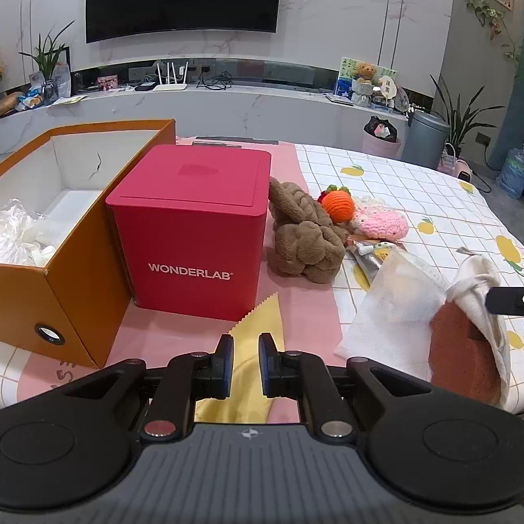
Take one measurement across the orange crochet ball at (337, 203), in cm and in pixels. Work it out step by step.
Real span ≈ 4.2 cm
Opposite edges: (329, 191), (350, 220)
Apparent span = √((350 − 329)² + (220 − 191)²) = 36 px
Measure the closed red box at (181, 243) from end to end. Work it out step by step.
Real span ≈ 15.5 cm
Opposite edges: (174, 313), (193, 145)
Apparent span = √((193 − 174)² + (313 − 145)²) = 169 px
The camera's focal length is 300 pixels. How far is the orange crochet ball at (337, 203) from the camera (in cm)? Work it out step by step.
Depth = focal length × real span ÷ apparent span = 300 × 4.2 ÷ 36 = 35.0 cm
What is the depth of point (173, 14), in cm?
122.8
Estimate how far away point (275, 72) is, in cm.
159.9
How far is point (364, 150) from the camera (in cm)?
141.3
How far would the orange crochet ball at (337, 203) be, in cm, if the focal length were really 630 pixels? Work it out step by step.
Depth = focal length × real span ÷ apparent span = 630 × 4.2 ÷ 36 = 73.5 cm
